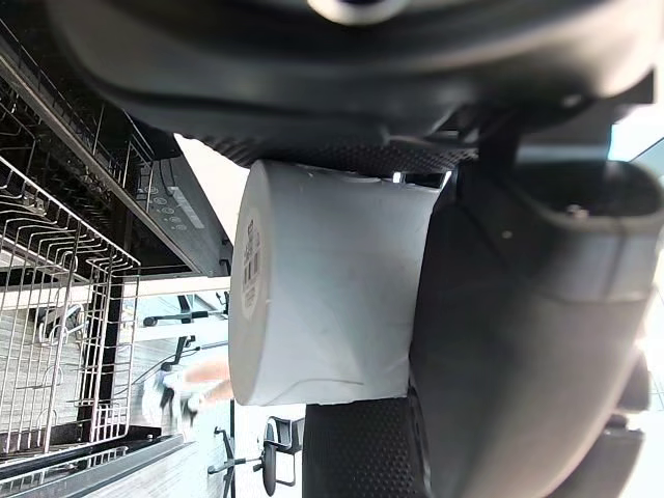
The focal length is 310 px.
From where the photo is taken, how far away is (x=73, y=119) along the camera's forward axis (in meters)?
0.299

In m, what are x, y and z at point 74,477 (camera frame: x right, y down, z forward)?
(-0.288, 0.229, 0.317)

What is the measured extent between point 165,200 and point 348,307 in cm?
45.4

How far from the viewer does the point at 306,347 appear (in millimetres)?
70

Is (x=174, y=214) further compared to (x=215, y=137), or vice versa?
(x=174, y=214)

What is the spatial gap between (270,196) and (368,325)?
1.51 inches

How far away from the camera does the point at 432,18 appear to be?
3.8 cm

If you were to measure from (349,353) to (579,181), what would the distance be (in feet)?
0.179

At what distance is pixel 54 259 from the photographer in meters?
0.535

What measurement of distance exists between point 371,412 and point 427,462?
0.055 ft

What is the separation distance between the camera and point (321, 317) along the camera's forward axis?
2.79 inches

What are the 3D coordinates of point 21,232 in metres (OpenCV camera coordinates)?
(-0.491, -0.044, 0.457)

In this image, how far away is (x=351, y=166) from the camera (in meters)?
0.080

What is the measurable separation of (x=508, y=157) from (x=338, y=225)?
0.126 ft

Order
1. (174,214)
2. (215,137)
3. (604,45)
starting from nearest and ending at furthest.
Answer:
(604,45) → (215,137) → (174,214)

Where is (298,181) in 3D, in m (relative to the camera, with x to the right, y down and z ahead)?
(-0.012, -0.020, 0.075)

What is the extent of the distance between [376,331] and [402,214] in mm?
31

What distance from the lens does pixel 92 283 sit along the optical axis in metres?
0.625

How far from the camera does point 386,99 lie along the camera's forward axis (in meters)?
0.049

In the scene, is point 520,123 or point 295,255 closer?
point 520,123

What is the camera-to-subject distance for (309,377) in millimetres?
70

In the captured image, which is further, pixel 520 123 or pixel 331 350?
pixel 331 350

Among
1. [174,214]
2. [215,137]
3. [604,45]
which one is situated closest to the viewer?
[604,45]
